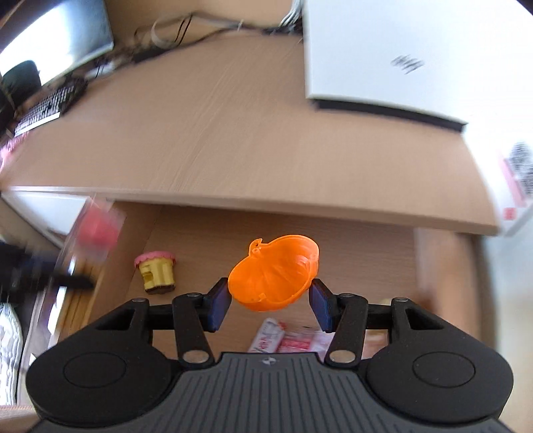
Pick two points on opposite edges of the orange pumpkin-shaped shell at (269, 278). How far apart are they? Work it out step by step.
True size ≈ 5.0 cm
Edges: (248, 309), (301, 235)
Size in pixels = √((301 - 248)² + (309 - 235)²) = 91 px
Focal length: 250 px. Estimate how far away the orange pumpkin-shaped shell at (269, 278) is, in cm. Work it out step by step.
Distance = focal length · true size / size in pixels = 250 · 5.0 / 91 = 13.7 cm
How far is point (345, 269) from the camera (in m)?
0.303
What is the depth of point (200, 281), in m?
0.314
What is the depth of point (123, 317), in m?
0.075
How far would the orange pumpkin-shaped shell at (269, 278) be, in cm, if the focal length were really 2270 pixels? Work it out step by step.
Distance = focal length · true size / size in pixels = 2270 · 5.0 / 91 = 124.7 cm
